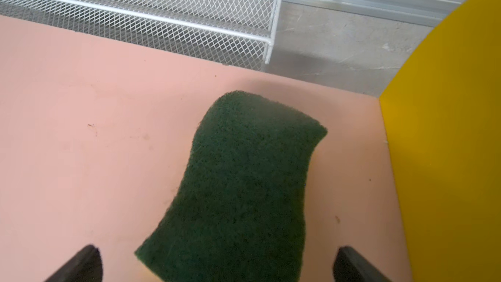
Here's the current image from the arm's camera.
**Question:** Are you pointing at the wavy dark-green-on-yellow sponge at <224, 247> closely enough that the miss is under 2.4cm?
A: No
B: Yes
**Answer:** B

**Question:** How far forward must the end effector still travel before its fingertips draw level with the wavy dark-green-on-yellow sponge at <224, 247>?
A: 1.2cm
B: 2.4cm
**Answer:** A

